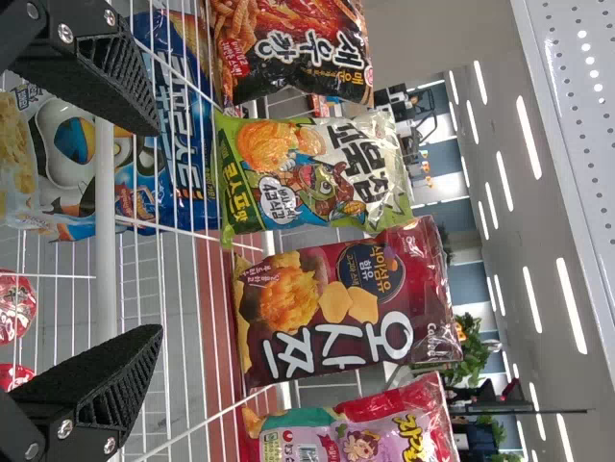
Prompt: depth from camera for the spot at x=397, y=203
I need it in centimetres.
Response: roughly 44.1 cm

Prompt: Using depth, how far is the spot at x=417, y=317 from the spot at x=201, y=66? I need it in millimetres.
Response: roughly 389 mm

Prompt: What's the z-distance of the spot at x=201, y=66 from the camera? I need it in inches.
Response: roughly 18.3 in

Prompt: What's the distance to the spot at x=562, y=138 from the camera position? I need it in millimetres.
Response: roughly 402 mm

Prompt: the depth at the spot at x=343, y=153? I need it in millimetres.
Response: roughly 427 mm

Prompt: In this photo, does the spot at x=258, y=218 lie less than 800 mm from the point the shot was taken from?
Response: yes

